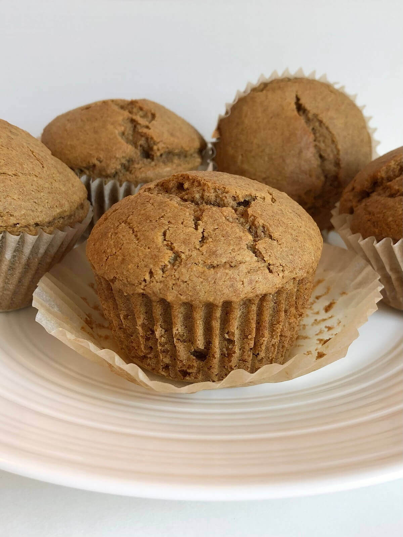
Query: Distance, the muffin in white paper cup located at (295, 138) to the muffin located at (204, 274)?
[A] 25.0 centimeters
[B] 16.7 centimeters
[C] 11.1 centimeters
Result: C
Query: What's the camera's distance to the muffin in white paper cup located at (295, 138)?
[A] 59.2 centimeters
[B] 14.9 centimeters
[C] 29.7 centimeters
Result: C
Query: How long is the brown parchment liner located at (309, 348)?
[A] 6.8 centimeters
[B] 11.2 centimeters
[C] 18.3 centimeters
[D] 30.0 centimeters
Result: B
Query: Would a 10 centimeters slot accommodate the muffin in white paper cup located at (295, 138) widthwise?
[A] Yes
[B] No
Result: A
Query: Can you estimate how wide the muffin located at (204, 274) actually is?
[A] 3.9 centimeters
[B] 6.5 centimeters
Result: B
